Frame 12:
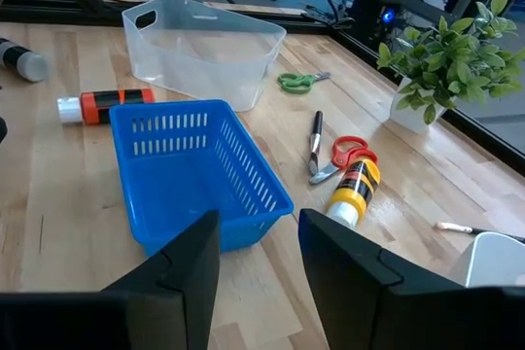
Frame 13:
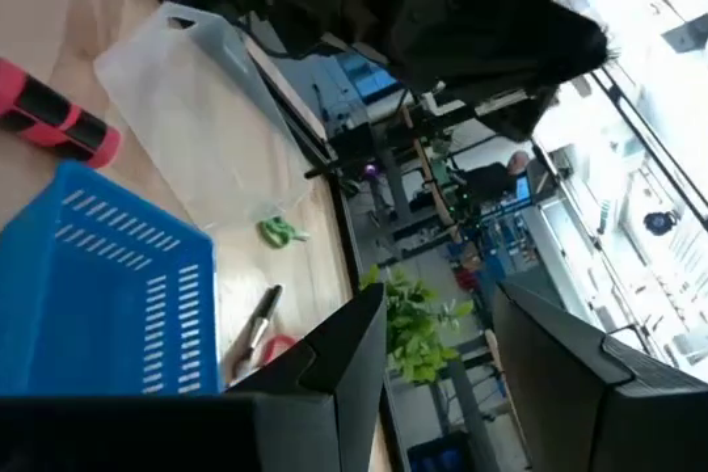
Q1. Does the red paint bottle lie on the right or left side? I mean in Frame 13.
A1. left

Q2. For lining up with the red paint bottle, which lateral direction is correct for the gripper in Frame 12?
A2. left

